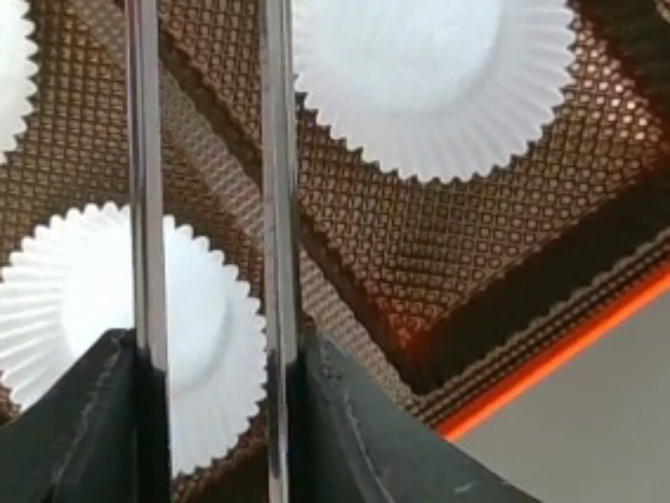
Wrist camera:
The point at (416,220) appears at a camera distance of ten inches.
The picture puts the point at (489,208) at a depth of ten inches.
As the crow flies, the point at (480,55) to the point at (489,208) is two inches.
